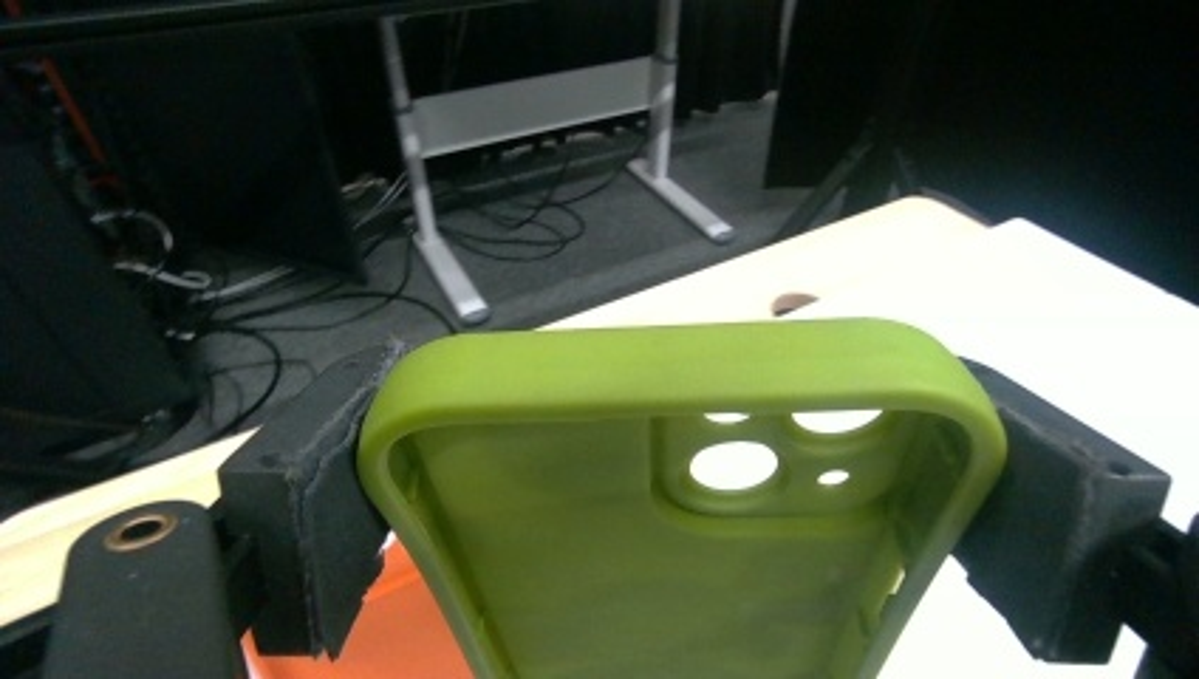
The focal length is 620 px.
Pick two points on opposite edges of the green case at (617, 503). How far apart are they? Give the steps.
Actual size ≈ 7.5 cm
Edge pixels: (384, 510), (986, 494)
Apparent size = √((986 − 384)² + (510 − 494)²) = 602 px
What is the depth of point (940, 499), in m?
0.078
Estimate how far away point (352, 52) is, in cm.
166.2
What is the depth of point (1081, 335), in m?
0.444
